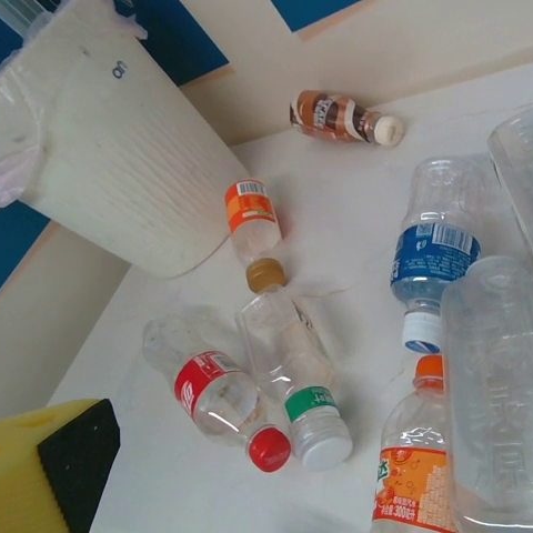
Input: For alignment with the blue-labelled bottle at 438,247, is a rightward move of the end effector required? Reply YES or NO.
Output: YES
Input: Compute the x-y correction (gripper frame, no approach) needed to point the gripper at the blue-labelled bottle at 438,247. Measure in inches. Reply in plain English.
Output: To center the blue-labelled bottle at 438,247 on the tool axis, the gripper moves 3.1 inches right and 2.2 inches down.
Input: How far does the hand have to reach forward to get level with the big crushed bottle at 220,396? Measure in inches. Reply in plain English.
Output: Only counting the approach direction, the big crushed bottle at 220,396 is forward of the fingertip plane by 8.2 inches.
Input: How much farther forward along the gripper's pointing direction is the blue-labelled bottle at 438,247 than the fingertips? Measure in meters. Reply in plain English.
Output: Along the tool axis, the blue-labelled bottle at 438,247 sits beyond the tool tip by 0.219 meters.
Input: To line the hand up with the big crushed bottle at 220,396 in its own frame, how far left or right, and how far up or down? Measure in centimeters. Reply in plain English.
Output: To center the big crushed bottle at 220,396 on the tool axis, the gripper moves 9.0 centimeters left and 19.1 centimeters down.
